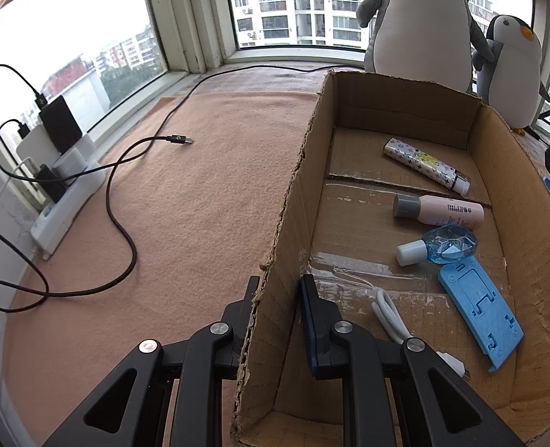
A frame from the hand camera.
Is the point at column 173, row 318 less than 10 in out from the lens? yep
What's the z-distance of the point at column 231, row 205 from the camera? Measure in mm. Close to 180 mm.
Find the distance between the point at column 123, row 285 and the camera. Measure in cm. It's roughly 14.9 cm from the lens.
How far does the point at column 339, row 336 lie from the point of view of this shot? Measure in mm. The camera is 73 mm from the point at column 339, row 336.
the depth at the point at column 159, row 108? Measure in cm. It's roughly 32.4 cm from the lens.
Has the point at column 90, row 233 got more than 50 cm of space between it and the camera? nope
